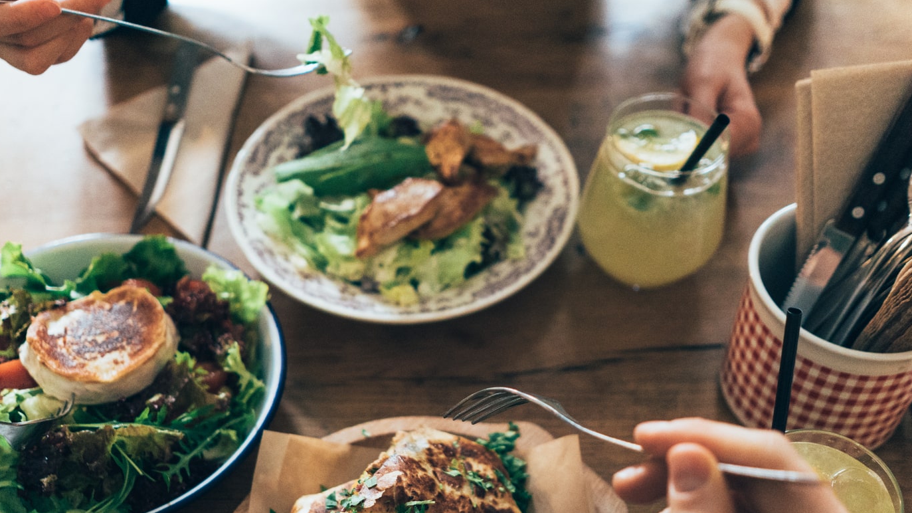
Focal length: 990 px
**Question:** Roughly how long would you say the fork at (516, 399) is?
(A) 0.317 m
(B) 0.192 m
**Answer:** (B)

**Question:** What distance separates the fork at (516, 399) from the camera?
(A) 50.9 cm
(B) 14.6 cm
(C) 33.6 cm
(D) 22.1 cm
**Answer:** (A)

